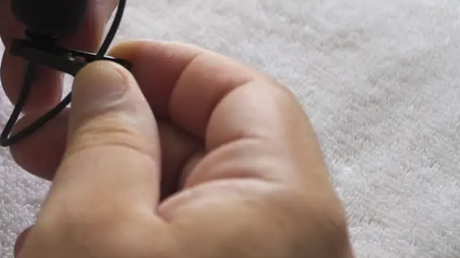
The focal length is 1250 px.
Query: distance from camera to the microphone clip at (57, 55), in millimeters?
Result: 251 millimeters.
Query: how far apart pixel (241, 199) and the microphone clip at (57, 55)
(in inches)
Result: 2.2 inches.
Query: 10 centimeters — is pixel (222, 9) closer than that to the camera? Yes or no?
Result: No.
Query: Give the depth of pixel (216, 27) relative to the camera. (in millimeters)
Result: 319 millimeters.
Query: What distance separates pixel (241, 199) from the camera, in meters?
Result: 0.214 meters.
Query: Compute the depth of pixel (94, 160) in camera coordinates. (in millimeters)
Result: 221 millimeters.
